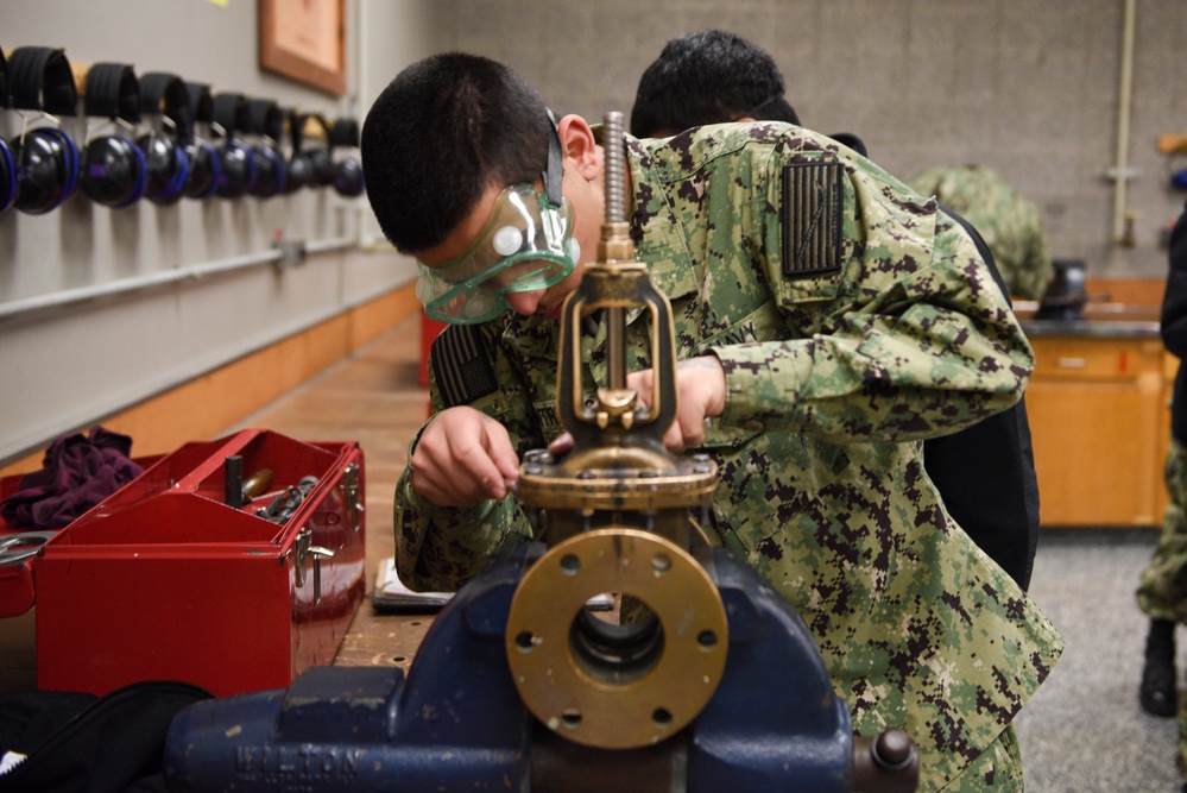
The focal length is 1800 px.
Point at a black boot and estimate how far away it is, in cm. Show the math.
Pixel: (1160, 671)
Endpoints: (1157, 715), (1161, 620)
Span in pixels = sqrt((1161 - 1157)^2 + (715 - 620)^2) = 95 px
Real span ≈ 21.0 cm
Distance = focal length * real span / span in pixels = 1800 * 21.0 / 95 = 397.9 cm
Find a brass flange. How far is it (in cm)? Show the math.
Pixel: (607, 655)
Endpoints: (512, 667), (724, 610)
Span in pixels = sqrt((724 - 512)^2 + (667 - 610)^2) = 220 px
Real span ≈ 16.2 cm
Distance = focal length * real span / span in pixels = 1800 * 16.2 / 220 = 132.5 cm
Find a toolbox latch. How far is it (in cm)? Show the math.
Pixel: (317, 557)
Endpoints: (305, 527), (317, 604)
Span in pixels = sqrt((317 - 305)^2 + (604 - 527)^2) = 78 px
Real span ≈ 8.1 cm
Distance = focal length * real span / span in pixels = 1800 * 8.1 / 78 = 186.9 cm
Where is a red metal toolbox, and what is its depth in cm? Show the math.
Pixel: (207, 570)
Endpoints: (38, 639), (361, 508)
Span in pixels = sqrt((361 - 38)^2 + (639 - 508)^2) = 349 px
Real span ≈ 34.6 cm
Distance = focal length * real span / span in pixels = 1800 * 34.6 / 349 = 178.5 cm
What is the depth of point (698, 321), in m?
1.828
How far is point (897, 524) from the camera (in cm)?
182.2
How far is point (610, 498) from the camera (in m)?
1.334
